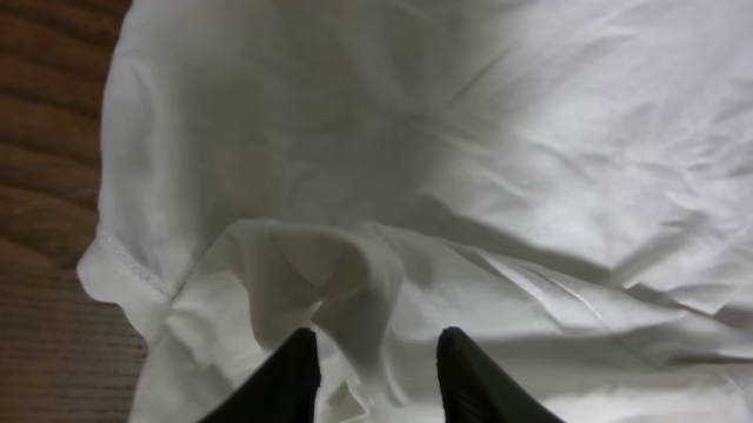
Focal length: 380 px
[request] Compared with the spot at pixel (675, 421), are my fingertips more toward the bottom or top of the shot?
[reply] top
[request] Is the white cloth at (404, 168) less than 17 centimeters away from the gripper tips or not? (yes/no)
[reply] yes
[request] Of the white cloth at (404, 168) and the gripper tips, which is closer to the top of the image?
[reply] the white cloth at (404, 168)
